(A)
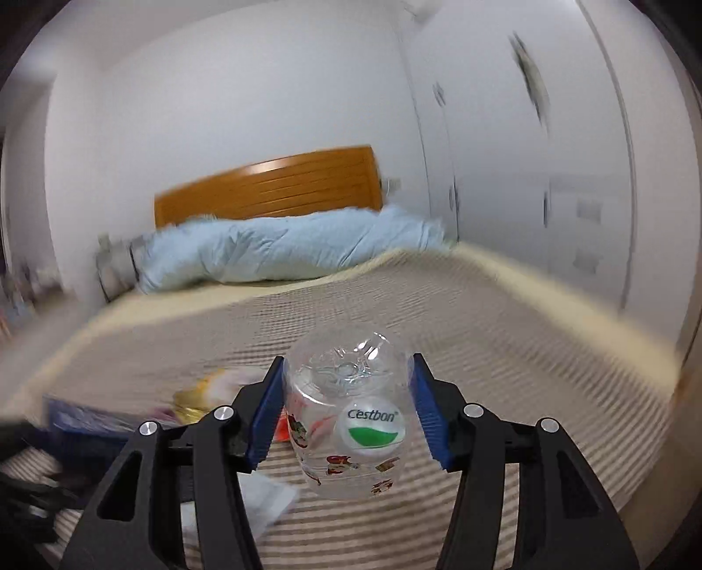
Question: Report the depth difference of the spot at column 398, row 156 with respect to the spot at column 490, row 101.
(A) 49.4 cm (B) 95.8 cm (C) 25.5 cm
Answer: B

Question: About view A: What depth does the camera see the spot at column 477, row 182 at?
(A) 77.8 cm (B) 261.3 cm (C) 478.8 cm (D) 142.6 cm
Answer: D

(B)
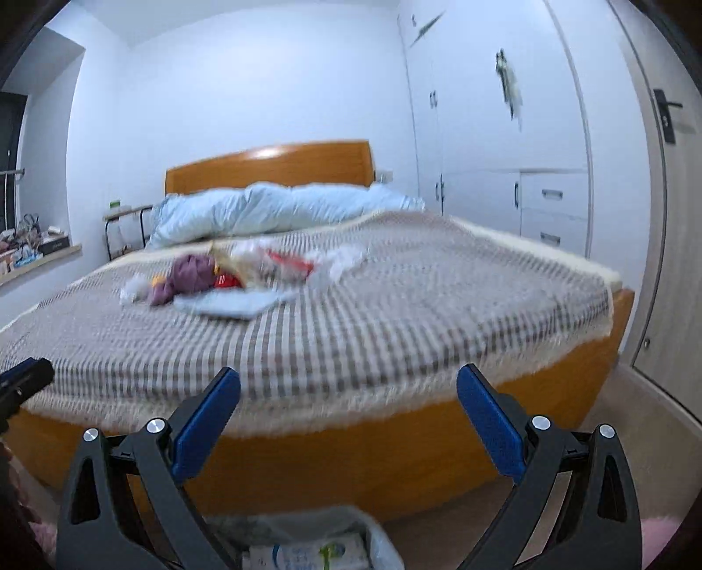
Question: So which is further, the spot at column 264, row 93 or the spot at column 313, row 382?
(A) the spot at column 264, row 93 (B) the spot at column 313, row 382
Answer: A

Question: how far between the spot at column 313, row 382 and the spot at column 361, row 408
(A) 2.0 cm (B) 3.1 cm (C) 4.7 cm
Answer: C

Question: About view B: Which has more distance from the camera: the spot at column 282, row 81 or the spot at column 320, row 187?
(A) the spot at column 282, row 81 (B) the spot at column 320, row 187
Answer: A

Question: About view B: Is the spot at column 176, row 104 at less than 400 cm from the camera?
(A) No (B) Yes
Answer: B

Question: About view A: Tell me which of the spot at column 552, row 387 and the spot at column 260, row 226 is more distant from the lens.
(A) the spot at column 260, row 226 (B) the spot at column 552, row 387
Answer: A

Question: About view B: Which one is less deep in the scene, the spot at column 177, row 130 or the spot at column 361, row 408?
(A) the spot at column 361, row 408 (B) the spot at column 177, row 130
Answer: A

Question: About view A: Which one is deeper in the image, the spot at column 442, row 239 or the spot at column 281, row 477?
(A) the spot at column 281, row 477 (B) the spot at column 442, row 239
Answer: B

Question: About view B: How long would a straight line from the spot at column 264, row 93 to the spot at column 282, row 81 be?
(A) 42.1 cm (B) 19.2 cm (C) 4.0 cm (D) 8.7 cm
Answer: B

